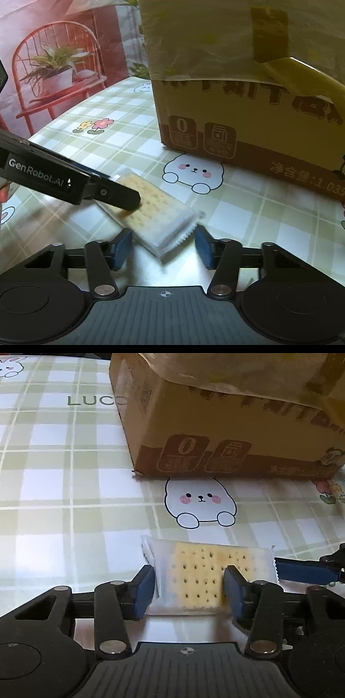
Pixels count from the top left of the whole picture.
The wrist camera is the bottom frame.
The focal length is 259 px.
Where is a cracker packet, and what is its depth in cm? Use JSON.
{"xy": [205, 575], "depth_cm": 16.1}
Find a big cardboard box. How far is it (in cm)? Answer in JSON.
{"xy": [248, 383], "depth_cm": 15.4}
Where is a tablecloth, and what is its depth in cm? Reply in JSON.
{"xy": [22, 492], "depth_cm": 17.3}
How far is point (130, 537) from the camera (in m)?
0.190
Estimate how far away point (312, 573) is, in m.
0.177
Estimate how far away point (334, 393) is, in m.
0.179
